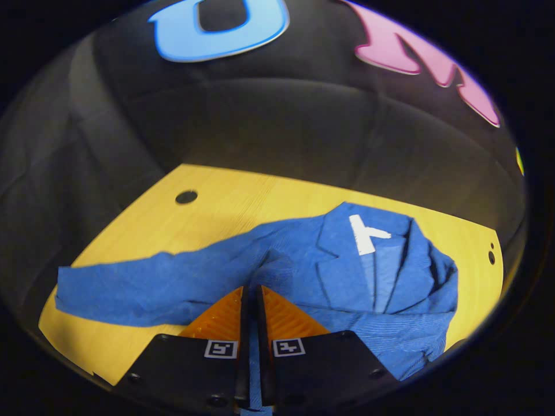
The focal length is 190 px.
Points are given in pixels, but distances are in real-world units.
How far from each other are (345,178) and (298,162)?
0.116 metres

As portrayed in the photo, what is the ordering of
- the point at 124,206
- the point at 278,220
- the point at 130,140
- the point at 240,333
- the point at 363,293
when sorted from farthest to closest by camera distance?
the point at 124,206 > the point at 130,140 > the point at 278,220 > the point at 363,293 > the point at 240,333

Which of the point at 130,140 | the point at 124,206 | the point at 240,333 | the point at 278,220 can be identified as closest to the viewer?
the point at 240,333

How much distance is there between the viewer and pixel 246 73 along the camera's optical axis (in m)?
0.256

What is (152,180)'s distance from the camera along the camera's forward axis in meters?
0.534

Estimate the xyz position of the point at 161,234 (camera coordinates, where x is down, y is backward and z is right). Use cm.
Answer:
(5.7, -30.3, -22.2)

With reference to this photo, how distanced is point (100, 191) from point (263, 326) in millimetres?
672

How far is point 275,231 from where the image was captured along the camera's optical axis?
0.314 metres

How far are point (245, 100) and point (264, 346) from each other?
404mm

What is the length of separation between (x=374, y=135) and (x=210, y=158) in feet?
1.348

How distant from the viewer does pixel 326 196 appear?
0.407 meters

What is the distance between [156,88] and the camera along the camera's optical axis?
0.285 metres

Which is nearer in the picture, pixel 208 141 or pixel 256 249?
pixel 256 249

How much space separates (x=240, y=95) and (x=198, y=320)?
396 millimetres

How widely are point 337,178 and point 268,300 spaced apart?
0.363 meters

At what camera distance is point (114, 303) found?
0.550ft

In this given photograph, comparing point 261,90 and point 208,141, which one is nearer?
point 261,90

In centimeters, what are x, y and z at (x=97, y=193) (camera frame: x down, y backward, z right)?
(-6.3, -39.8, -59.0)

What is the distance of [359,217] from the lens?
0.339 meters

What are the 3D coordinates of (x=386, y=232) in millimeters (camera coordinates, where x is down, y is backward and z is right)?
(50, -307, 209)

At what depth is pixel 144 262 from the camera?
239mm

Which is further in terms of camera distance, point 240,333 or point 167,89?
point 167,89

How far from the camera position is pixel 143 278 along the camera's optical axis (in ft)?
0.704
